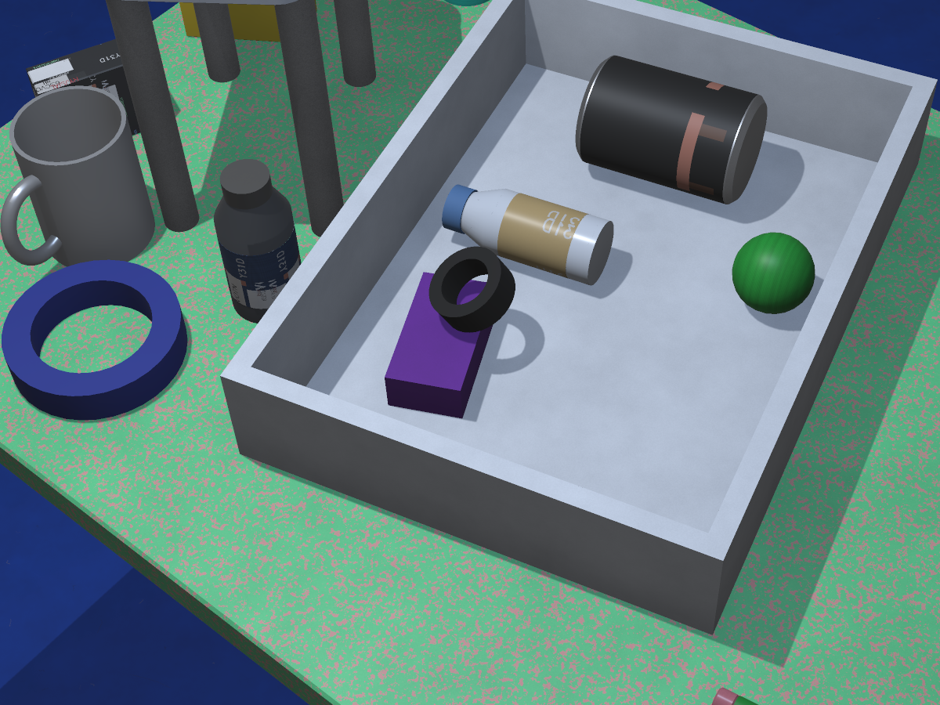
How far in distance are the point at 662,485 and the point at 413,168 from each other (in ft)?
0.879

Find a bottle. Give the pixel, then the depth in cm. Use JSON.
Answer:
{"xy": [254, 237], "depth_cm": 99.2}

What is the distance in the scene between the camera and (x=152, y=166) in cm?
106.3

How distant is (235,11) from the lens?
120.9cm

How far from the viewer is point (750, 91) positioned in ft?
3.678

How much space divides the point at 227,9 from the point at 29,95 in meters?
1.271

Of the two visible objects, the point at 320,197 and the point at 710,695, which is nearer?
the point at 710,695

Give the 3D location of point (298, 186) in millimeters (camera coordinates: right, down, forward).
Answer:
(-118, -114, 1130)

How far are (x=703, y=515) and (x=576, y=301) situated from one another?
0.584 ft

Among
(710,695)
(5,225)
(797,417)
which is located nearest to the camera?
(710,695)

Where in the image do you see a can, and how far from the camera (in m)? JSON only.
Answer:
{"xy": [670, 128], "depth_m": 1.055}

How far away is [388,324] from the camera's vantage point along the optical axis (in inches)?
41.03

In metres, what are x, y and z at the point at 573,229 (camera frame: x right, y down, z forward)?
(0.065, -0.077, 1.030)

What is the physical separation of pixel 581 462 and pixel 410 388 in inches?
4.38

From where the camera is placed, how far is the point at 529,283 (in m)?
1.059

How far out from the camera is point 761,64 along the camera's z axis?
110.0cm

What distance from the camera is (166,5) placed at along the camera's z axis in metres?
2.459

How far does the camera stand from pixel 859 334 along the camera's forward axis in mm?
1025
